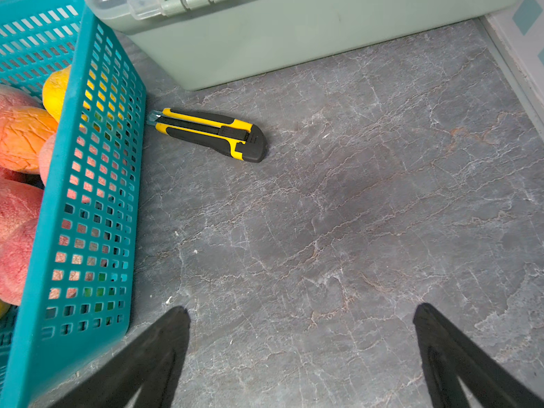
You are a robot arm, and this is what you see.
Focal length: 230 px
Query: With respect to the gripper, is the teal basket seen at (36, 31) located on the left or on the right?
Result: left
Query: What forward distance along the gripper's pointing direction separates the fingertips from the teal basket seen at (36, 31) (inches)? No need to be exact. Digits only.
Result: 9
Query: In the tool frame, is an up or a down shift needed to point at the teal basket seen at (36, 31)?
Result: up
